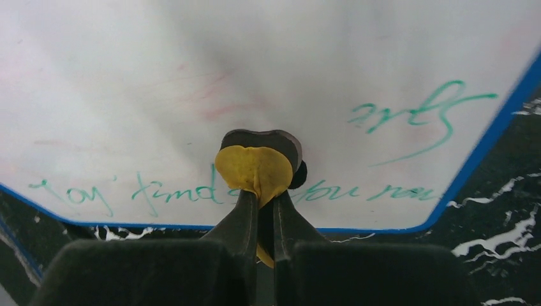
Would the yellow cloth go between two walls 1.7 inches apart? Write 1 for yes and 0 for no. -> 1
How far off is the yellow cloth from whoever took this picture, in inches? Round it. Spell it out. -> five inches
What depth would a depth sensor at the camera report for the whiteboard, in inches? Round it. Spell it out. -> seven inches
